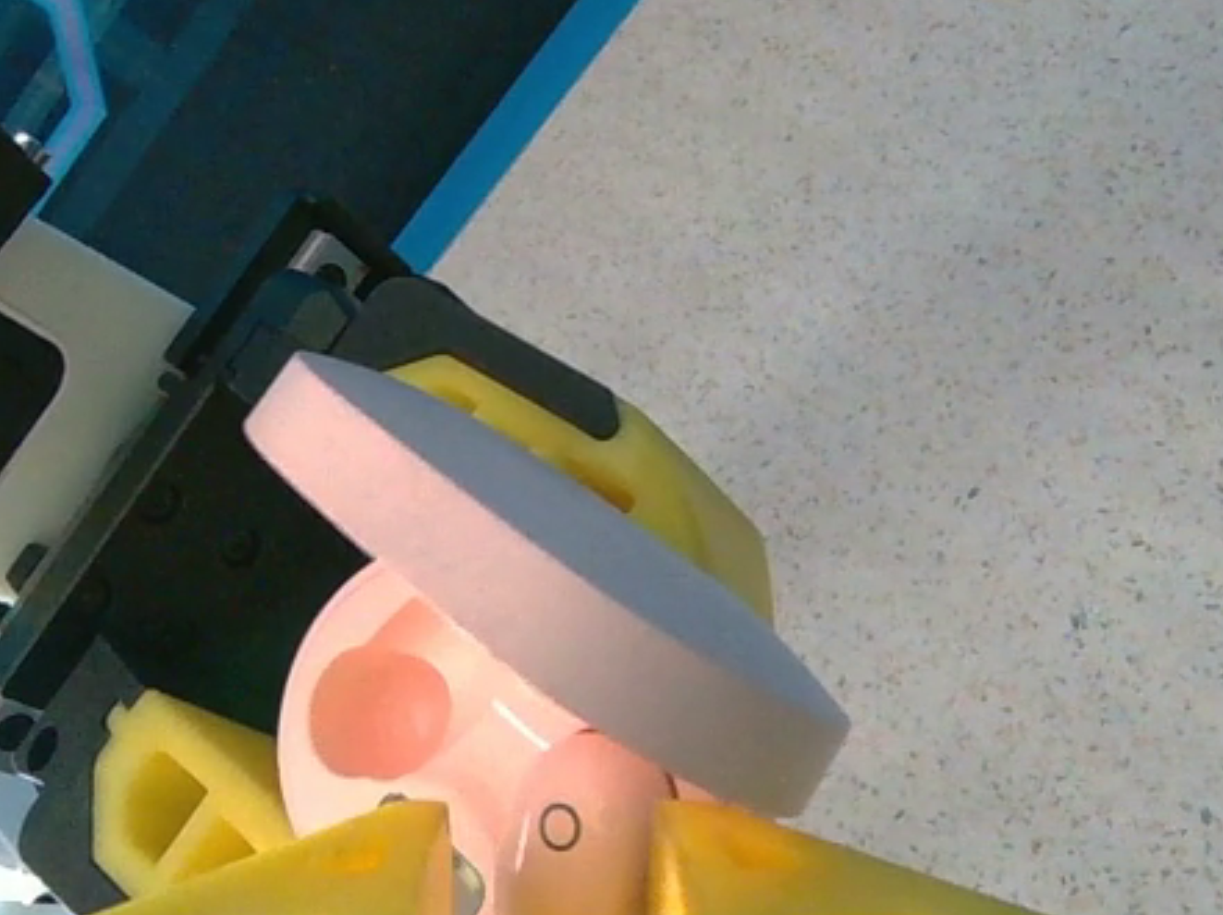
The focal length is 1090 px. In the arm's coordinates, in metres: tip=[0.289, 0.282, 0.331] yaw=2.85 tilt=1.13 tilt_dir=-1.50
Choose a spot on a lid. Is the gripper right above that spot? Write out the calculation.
Lid: pixel (536, 567)
Where the gripper would land: (552, 855)
Gap right in the image ≈ 0.013 m
Gap up in the image ≈ 0.015 m
Image right, in the arm's axes = (cos(yaw), sin(yaw)) = (cos(2.85), sin(2.85)) = (-0.958, 0.287)
Image up, in the arm's axes = (-sin(yaw), cos(yaw)) = (-0.287, -0.958)
Move = gap right × image right + gap up × image up = 0.013 × (-0.958, 0.287) + 0.015 × (-0.287, -0.958) = (-0.017, -0.011) m
Goal = tip + move = (0.289, 0.282) + (-0.017, -0.011) = (0.272, 0.271) m
Distance to move = √((-0.017)² + (-0.011)²) = 0.02025 m
Lined up (within 0.02 m)? 0.02025 ≥ 0.02, so no
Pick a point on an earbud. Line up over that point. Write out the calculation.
Earbud: pixel (572, 863)
Where the gripper would land: (552, 855)
Gap right in the image ≈ 0.002 m
Gap up in the image ≈ -0.001 m
Image right, in the arm's axes = (cos(yaw), sin(yaw)) = (cos(2.85), sin(2.85)) = (-0.958, 0.287)
Image up, in the arm's axes = (-sin(yaw), cos(yaw)) = (-0.287, -0.958)
Move = gap right × image right + gap up × image up = 0.002 × (-0.958, 0.287) + (-0.001) × (-0.287, -0.958) = (-0.002, 0.002) m
Goal = tip + move = (0.289, 0.282) + (-0.002, 0.002) = (0.287, 0.284) m
Distance to move = √((-0.002)² + 0.002²) = 0.003 m
Lined up to begin with (within 0.02 m)? 0.003 < 0.02, so yes
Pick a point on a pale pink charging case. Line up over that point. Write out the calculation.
Pale pink charging case: pixel (517, 619)
Where the gripper would land: (552, 855)
Gap right in the image ≈ 0.011 m, after correcting for the viewing angle (in raw pixels, the point is left of the landing spot)
Gap up in the image ≈ 0.013 m
Image right, in the arm's axes = (cos(yaw), sin(yaw)) = (cos(2.85), sin(2.85)) = (-0.958, 0.287)
Image up, in the arm's axes = (-sin(yaw), cos(yaw)) = (-0.287, -0.958)
Move = gap right × image right + gap up × image up = 0.011 × (-0.958, 0.287) + 0.013 × (-0.287, -0.958) = (-0.014, -0.009) m
Goal = tip + move = (0.289, 0.282) + (-0.014, -0.009) = (0.275, 0.273) m
Distance to move = √((-0.014)² + (-0.009)²) = 0.017 m
Lined up to begin with (within 0.02 m)? 0.017 < 0.02, so yes
